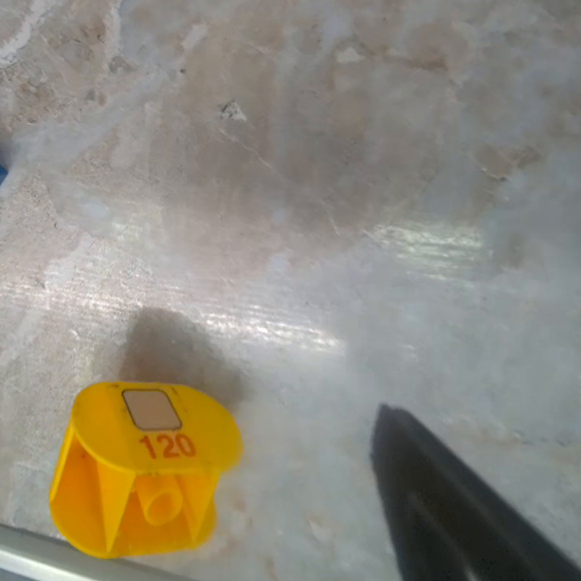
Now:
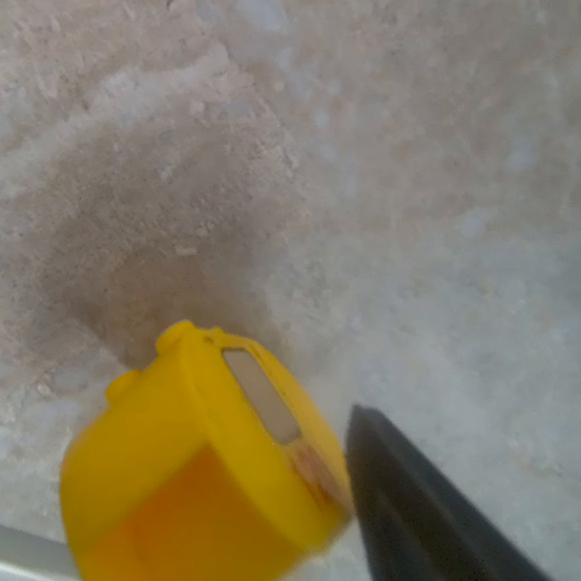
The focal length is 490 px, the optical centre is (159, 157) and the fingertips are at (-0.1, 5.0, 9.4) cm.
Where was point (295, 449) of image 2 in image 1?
[162, 433]
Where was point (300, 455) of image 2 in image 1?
[163, 435]
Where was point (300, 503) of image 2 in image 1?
[137, 455]
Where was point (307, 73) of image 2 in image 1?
[130, 225]
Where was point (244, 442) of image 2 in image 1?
[105, 434]
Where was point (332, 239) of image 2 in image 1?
[197, 305]
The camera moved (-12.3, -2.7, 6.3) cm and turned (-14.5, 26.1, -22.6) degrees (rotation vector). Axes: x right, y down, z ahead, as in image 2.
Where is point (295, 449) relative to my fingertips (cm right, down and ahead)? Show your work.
In image 1: (162, 433)
Lens distortion: small
Corrected for the turn = (162, 433) rotated by (14.5, -26.1, 22.6) degrees = (-153, 251)
Disparity in x = -153 − 295 = -448 px
Pixels from centre = -153 − 159 = -312 px
Depth = (focal length × move right − pixels from centre × move ahead) ÷ disparity = (490 × (-12.3) − (-312) × 6.3) ÷ (-448) = (-6027 − (-1965.6)) ÷ (-448) = -4061.4 ÷ (-448) = 9.1 cm
Right of the camera ≈ 2.5 cm
Down from the camera ≈ 5.1 cm
From the fingertips = (right, down, depth) − fingertips = (2.5, 5.1, 9.1) − (-0.1, 5.0, 9.4) = (2.6, 0.1, -0.3) cm
Is that point where the fingertips would close? maybe
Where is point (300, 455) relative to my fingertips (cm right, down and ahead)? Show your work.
In image 1: (163, 435)
Lens distortion: small
Corrected for the turn = (163, 435) rotated by (14.5, -26.1, 22.6) degrees = (-153, 253)
Disparity in x = -153 − 300 = -453 px
Pixels from centre = -153 − 159 = -312 px
Depth = (focal length × move right − pixels from centre × move ahead) ÷ disparity = (490 × (-12.3) − (-312) × 6.3) ÷ (-453) = (-6027 − (-1965.6)) ÷ (-453) = -4061.4 ÷ (-453) = 9.0 cm
Right of the camera ≈ 2.6 cm
Down from the camera ≈ 5.1 cm
From the fingertips = (right, down, depth) − fingertips = (2.6, 5.1, 9.0) − (-0.1, 5.0, 9.4) = (2.7, 0.1, -0.4) cm
Is that point where the fingertips would close? maybe
